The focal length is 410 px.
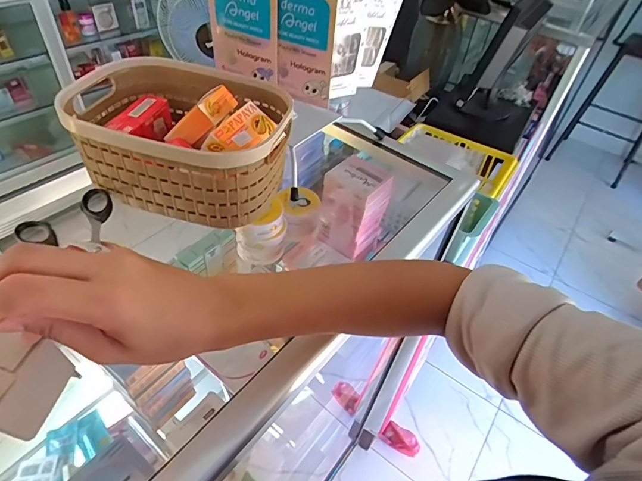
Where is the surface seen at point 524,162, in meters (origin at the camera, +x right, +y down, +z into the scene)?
(0.619, -0.238, 1.241)

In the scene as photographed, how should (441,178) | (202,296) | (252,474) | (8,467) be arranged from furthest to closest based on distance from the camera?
1. (252,474)
2. (8,467)
3. (441,178)
4. (202,296)

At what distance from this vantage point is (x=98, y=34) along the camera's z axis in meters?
1.644

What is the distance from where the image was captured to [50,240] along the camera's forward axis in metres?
0.382

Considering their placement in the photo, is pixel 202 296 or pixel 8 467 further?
pixel 8 467

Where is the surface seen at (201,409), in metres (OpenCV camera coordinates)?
(-0.140, 0.199, 0.480)

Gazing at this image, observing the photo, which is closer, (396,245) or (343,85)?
(343,85)

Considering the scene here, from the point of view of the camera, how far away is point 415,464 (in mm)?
1271

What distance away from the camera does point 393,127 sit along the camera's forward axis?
98.7cm

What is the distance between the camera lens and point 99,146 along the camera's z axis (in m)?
0.383

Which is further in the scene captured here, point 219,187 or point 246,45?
point 246,45

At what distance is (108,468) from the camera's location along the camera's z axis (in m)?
0.368

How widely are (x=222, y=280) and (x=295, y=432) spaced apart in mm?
1148

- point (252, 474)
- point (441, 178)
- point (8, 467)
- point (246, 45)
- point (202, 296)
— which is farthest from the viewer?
point (252, 474)

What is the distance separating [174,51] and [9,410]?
152.9 cm

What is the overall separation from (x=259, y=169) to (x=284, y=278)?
140mm

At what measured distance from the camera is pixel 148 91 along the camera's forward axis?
0.483 meters

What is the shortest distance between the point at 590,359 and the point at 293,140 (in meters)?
0.450

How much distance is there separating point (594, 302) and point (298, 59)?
6.686ft

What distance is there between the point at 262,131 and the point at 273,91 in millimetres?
69

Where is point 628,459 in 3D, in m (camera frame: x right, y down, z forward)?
(0.162, 0.116, 0.215)

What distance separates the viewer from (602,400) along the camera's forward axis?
236mm

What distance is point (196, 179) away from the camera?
37.8 cm
